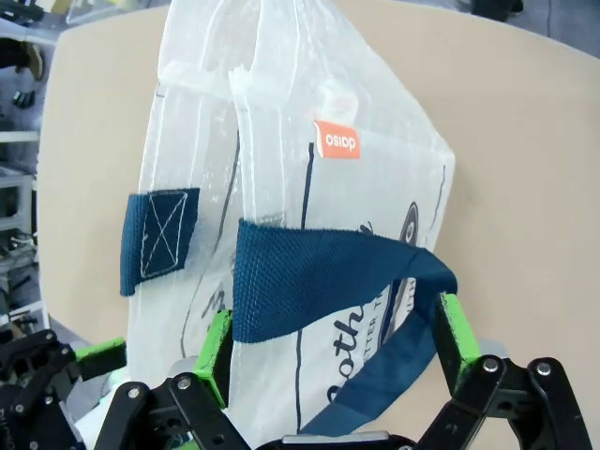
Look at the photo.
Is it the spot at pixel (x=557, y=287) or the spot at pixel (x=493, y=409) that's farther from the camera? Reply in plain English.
Comparing the spot at pixel (x=557, y=287) with the spot at pixel (x=493, y=409), the object at greater depth is the spot at pixel (x=557, y=287).
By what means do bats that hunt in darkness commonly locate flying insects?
They commonly use echolocation, emitting sounds and listening for the returning echoes.
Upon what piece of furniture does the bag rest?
On a table
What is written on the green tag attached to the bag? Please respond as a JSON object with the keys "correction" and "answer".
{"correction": "The tag is orange, not green.", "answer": "daiso"}
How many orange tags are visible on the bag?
One orange tag
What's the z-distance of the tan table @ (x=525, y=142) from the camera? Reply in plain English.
The camera is separated from the tan table @ (x=525, y=142) by 0.306 m.
